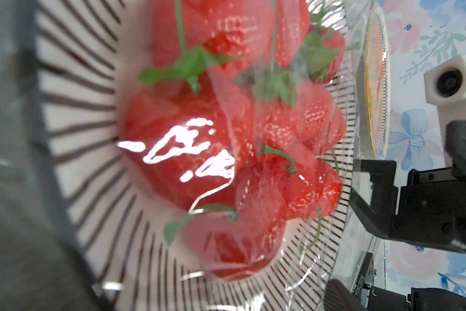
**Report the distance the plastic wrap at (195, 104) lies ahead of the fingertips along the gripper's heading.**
Approximately 0.7cm.

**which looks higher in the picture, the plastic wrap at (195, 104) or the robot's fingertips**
The plastic wrap at (195, 104).

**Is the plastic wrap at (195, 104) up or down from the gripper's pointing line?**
Up.

